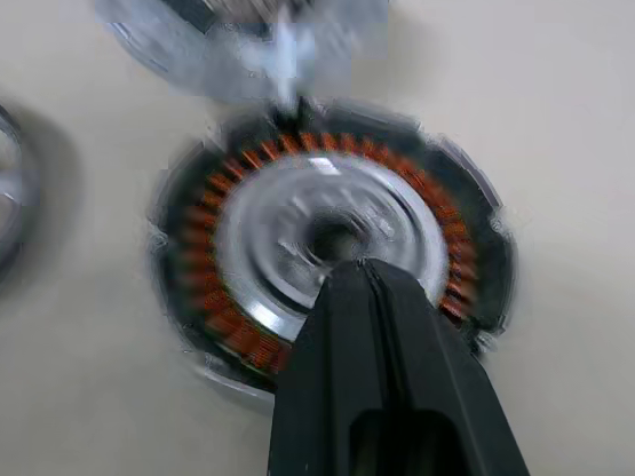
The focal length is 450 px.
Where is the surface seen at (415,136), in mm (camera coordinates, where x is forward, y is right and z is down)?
(139, 30, -31)

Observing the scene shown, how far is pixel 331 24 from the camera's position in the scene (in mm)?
137

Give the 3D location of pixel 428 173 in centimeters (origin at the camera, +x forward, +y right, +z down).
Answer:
(13.9, 3.4, -2.0)

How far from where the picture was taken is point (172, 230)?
0.375 feet

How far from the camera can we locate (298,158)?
0.437ft

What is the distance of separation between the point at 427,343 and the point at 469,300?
58 millimetres

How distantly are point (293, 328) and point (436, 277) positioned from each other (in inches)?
1.59

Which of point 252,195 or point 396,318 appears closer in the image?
point 396,318

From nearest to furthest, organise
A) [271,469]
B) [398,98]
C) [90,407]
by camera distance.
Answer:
[271,469] → [90,407] → [398,98]

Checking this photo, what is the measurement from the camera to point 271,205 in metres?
0.123

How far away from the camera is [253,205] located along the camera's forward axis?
0.122 m

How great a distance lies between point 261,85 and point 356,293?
0.080 metres

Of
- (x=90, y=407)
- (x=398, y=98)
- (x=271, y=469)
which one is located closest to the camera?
(x=271, y=469)

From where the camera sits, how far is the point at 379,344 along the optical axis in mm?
69

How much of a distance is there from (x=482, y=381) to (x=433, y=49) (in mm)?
157

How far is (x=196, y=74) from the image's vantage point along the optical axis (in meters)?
0.127

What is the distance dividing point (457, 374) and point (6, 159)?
143 millimetres

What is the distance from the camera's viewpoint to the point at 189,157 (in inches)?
4.81

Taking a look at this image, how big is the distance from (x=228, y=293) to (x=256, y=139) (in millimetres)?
50

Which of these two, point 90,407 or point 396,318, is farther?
point 90,407

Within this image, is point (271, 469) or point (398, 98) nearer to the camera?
point (271, 469)

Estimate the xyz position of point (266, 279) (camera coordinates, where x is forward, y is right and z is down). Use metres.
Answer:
(0.112, -0.013, 0.010)

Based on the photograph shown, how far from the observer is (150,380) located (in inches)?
4.61
